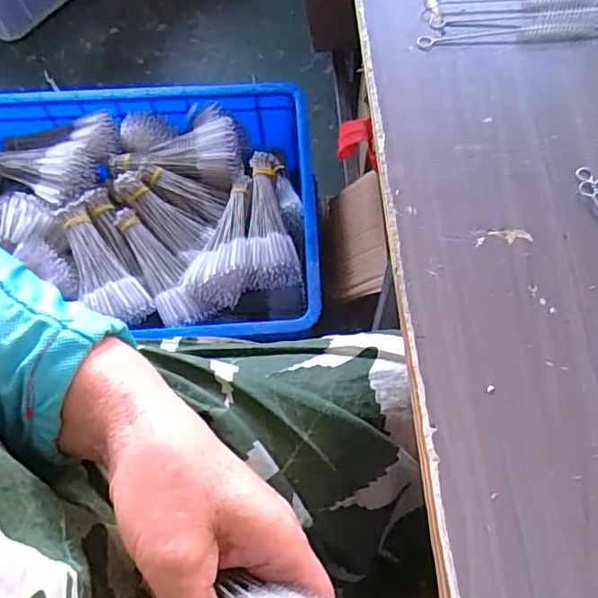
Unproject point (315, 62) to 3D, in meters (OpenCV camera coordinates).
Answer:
(0.035, -0.488, 1.175)

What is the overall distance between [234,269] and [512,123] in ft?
1.60

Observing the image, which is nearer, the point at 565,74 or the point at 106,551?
the point at 106,551

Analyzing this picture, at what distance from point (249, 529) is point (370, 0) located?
349mm

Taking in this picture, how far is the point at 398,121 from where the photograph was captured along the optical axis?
36.0 centimetres

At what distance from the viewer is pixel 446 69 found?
1.211 ft

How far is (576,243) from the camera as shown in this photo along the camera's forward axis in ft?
1.06

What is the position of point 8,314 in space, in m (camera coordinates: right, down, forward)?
(-0.130, 0.007, 0.265)

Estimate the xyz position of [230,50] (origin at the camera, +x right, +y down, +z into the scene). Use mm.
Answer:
(-144, -527, 1220)

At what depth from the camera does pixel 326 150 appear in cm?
114.3

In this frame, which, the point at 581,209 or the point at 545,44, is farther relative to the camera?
the point at 545,44

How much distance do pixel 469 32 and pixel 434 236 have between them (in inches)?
6.11

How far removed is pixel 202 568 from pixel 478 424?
0.15 meters

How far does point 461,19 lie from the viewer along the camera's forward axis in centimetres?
37.9

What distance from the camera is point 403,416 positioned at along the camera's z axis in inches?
15.02

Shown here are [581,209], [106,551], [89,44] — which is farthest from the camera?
[89,44]

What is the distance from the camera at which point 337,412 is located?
14.72 inches

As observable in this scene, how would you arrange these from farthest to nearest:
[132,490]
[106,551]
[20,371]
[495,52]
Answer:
1. [495,52]
2. [106,551]
3. [20,371]
4. [132,490]

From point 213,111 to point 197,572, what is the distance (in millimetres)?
823

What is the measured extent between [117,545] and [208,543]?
83 mm

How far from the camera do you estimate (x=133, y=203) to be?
0.86 meters

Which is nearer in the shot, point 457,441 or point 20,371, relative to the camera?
point 20,371

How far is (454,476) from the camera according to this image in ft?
0.92
